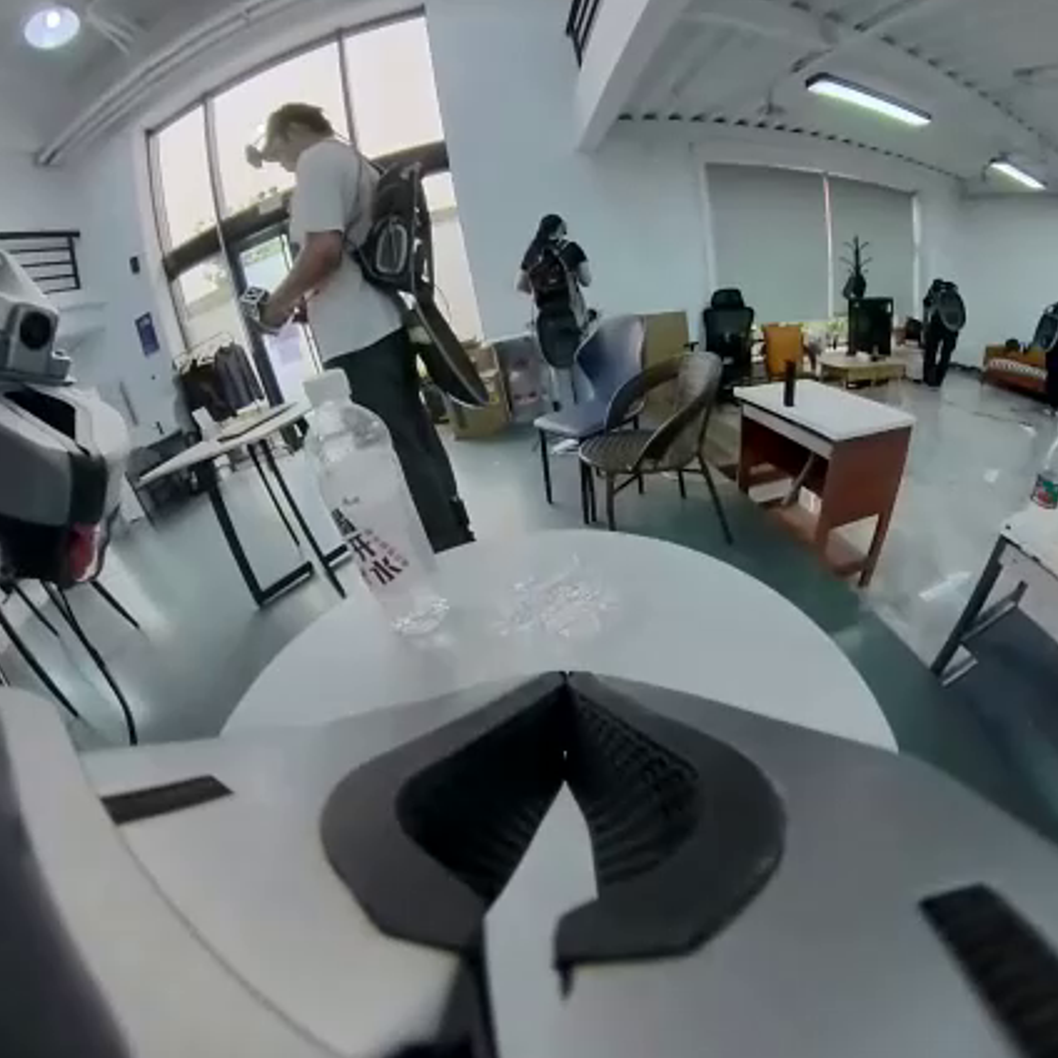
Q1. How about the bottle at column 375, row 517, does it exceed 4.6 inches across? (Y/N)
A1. N

